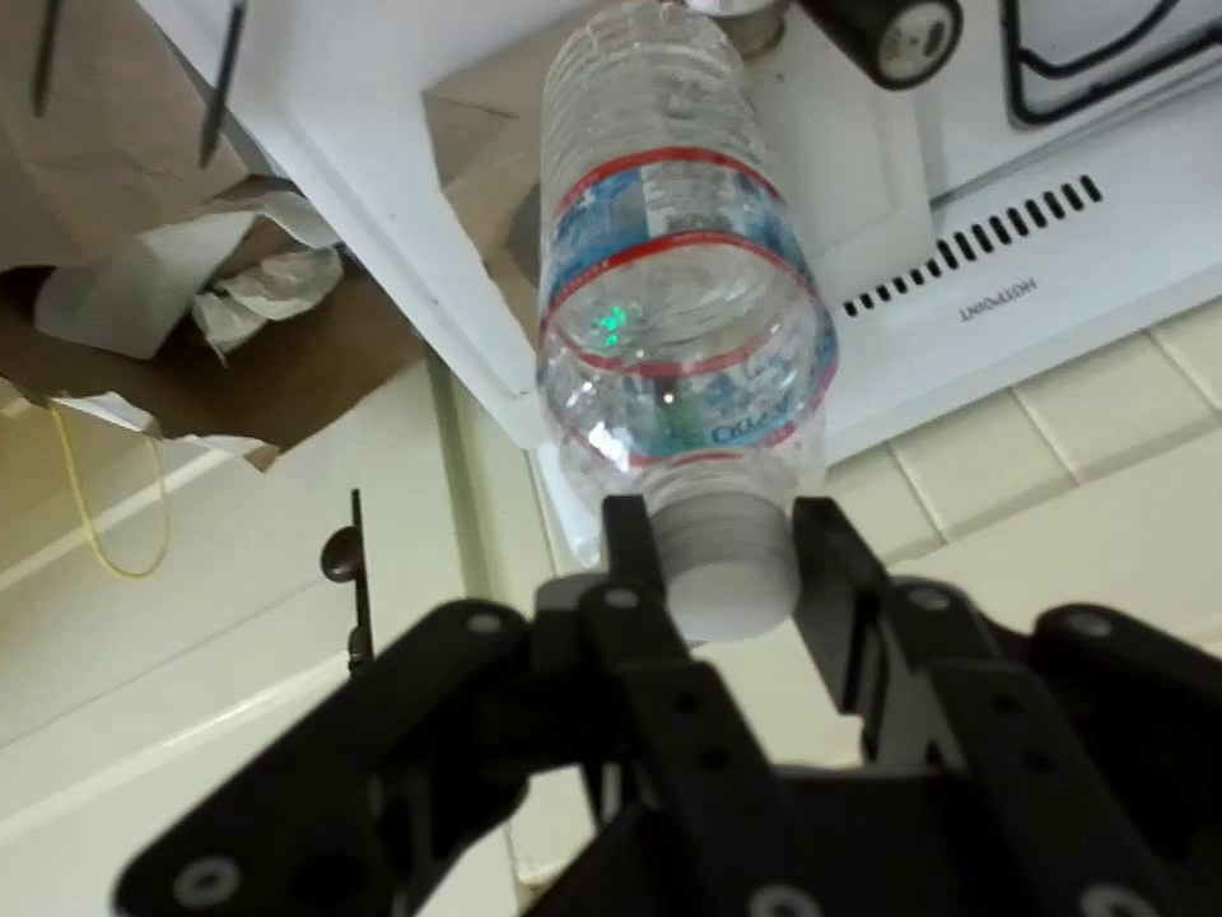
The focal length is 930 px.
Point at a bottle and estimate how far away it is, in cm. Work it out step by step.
Location: (689, 354)
Edge pixels: (541, 318), (831, 323)
Size in pixels = sqrt((831 - 541)^2 + (323 - 318)^2) = 290 px
Physical size ≈ 6.0 cm
Distance from the camera = focal length * physical size / size in pixels = 930 * 6.0 / 290 = 19.2 cm
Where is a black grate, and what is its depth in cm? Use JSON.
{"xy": [1045, 208], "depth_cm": 55.9}
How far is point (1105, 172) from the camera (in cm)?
55.3
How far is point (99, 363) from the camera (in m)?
0.686
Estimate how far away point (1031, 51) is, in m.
0.517
